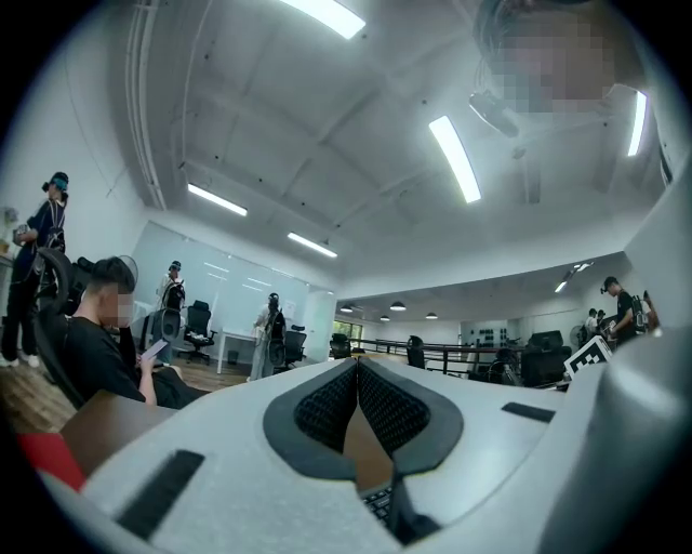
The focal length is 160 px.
Prompt: Distance of point (224, 318) from camera < 5.5 meters?
Response: Yep.

Prompt: does point (273, 195) sit further than 1 meter away from the lens
Response: Yep.

Prompt: I want to know how far point (394, 134) is from the camera. A rough figure will do.
Response: 1.9 meters.

Prompt: which one closer to camera, point (302, 266) or point (436, 242)?
Response: Point (436, 242).

Prompt: Point (440, 149): less than 4 meters from camera?
Response: Yep.

Prompt: How far is point (216, 345) from where the picture was taken? A rough figure will do.
Response: 2.8 meters.

Prompt: Q: distance between point (216, 345) and point (273, 195)? A rough figure will do.
Response: 3.5 meters.

